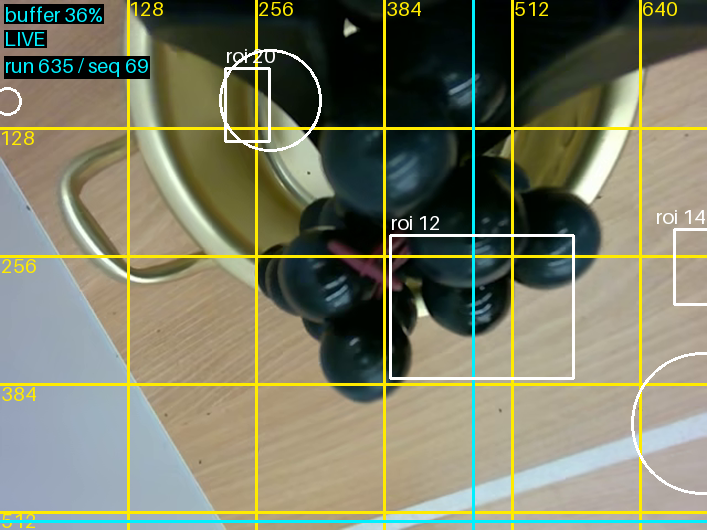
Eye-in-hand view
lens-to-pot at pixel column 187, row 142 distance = 15.4 centimeters.
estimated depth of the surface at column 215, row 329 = 24.2 centimeters.
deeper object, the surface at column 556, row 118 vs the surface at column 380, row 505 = The surface at column 380, row 505.
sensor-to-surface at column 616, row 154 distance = 12.7 centimeters.
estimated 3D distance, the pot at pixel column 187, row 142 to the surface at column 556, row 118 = 13.1 centimeters.
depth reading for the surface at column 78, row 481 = 23.3 centimeters.
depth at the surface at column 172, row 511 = 24.0 centimeters.
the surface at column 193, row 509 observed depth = 25.5 centimeters.
